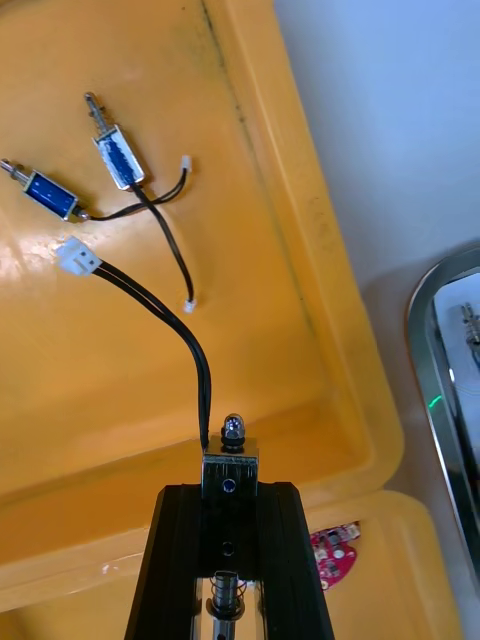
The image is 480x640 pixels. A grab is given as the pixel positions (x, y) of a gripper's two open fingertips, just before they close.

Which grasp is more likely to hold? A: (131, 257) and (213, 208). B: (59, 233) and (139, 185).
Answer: A

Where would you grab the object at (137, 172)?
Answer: [[148, 239], [184, 209]]

